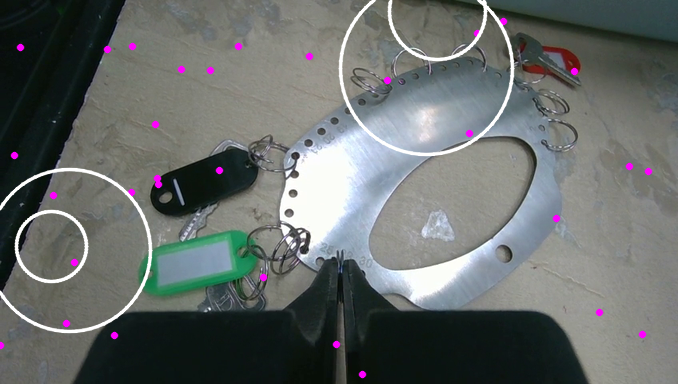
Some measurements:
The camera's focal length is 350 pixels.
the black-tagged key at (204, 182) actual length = 4.8 cm.
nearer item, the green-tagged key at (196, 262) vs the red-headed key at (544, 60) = The green-tagged key.
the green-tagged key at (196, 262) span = 4.4 cm.
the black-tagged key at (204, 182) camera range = 15.7 cm.
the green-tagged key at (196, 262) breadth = 2.1 cm.
